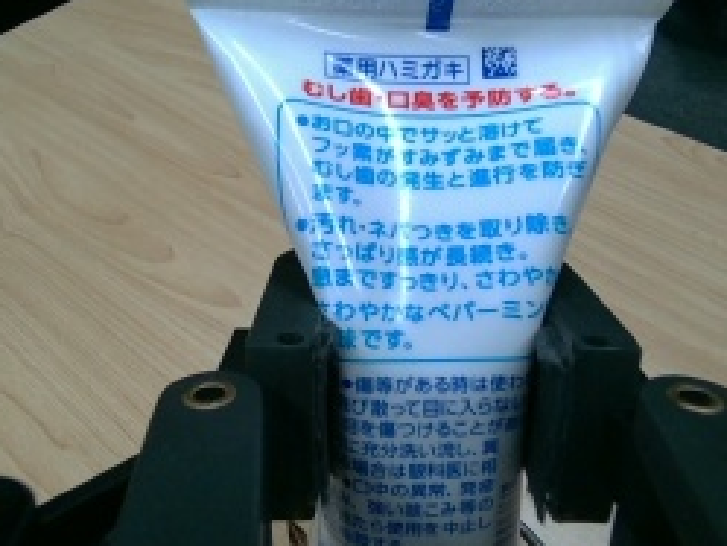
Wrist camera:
(1) distance from camera to the point at x=439, y=191? (Unit: centimeters) Roughly is fine.
Solution: 8
(2) Camera-to-point at x=331, y=246 range? (Unit: centimeters) Roughly is fine.
Solution: 8
(3) Between the point at x=246, y=48 and the point at x=702, y=337, what's closest to the camera?
Solution: point at x=246, y=48
